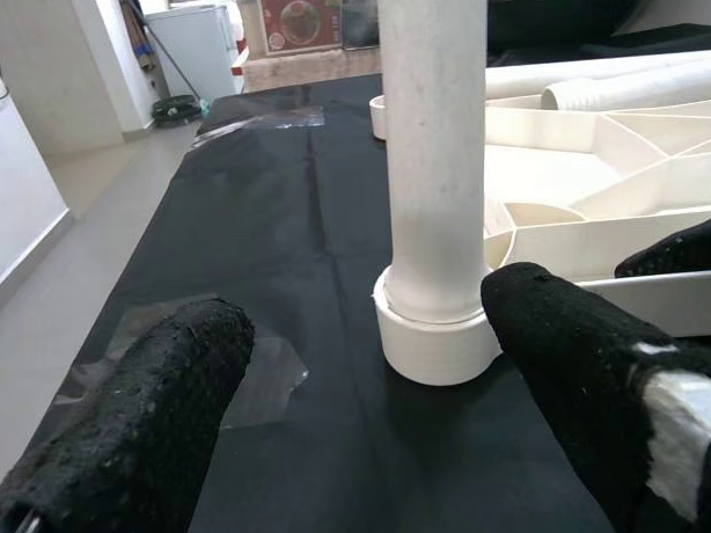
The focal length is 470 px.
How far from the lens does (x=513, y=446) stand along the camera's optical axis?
0.179m

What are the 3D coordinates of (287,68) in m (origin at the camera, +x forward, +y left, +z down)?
(1.087, 0.156, -0.456)

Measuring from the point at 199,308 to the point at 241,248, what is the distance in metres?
0.253

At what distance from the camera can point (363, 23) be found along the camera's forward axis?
1.050 meters

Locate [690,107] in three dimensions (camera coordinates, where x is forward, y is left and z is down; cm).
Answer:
(36.6, -26.0, -12.4)

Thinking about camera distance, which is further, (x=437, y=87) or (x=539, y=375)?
(x=437, y=87)

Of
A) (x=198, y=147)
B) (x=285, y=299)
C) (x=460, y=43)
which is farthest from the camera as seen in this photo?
(x=198, y=147)

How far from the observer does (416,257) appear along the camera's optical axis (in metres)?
0.182

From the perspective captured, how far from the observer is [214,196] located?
0.420 m

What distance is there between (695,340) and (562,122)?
0.813ft

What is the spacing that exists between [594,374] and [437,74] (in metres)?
0.108

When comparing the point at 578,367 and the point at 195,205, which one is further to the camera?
the point at 195,205

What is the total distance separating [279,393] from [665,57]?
0.459 metres

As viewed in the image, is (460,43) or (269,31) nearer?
(460,43)

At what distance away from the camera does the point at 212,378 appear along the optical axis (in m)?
0.081

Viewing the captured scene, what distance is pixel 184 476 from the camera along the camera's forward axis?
0.069 meters

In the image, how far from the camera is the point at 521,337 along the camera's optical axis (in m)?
0.088

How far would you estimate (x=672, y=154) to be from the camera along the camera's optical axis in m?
0.339

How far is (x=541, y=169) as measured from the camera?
0.367 metres

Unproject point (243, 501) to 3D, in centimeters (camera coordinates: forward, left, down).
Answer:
(17.5, 4.1, 8.7)

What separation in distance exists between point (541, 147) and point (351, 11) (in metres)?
0.804

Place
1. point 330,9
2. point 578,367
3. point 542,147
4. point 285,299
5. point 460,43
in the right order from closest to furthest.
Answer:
point 578,367 → point 460,43 → point 285,299 → point 542,147 → point 330,9
